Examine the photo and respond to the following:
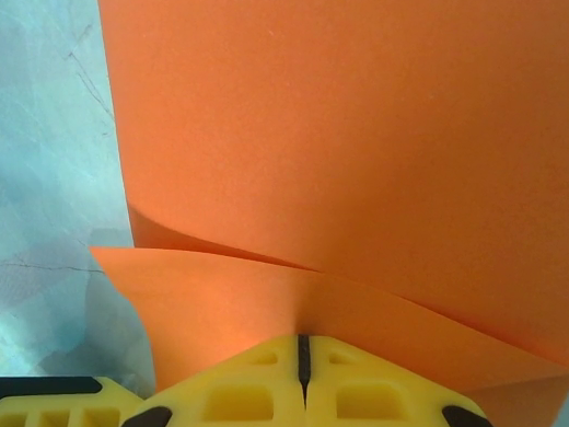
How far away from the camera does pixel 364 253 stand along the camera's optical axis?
7.7 cm

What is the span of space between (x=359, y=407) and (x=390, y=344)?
0.048ft

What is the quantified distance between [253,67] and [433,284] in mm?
48

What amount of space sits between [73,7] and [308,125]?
0.203 feet

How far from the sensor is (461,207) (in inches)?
2.54

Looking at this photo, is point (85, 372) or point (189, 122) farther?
point (85, 372)

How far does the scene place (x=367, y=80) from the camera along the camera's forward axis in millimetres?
64

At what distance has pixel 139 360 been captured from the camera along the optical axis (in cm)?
14.0

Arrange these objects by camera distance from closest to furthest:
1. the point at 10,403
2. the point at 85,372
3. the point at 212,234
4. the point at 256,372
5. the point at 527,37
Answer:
the point at 527,37 → the point at 256,372 → the point at 212,234 → the point at 10,403 → the point at 85,372

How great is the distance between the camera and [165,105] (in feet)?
0.291

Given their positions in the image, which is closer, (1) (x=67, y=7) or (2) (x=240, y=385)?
(2) (x=240, y=385)

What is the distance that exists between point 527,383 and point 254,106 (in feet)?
0.216

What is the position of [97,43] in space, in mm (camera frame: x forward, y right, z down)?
(94, -41, -37)

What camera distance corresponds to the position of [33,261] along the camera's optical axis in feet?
0.507

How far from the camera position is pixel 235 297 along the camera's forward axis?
0.097m

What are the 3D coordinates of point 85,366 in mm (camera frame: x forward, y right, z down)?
(165, -74, 57)

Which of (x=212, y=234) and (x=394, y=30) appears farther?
(x=212, y=234)

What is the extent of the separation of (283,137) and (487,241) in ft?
0.124

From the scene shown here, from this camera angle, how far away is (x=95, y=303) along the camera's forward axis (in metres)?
0.141

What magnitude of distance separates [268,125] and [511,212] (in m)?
0.042

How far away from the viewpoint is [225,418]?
0.073 metres

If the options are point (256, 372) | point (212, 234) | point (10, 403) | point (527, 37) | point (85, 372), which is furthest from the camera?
point (85, 372)

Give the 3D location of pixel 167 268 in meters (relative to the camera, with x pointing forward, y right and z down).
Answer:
(0.104, -0.028, 0.013)
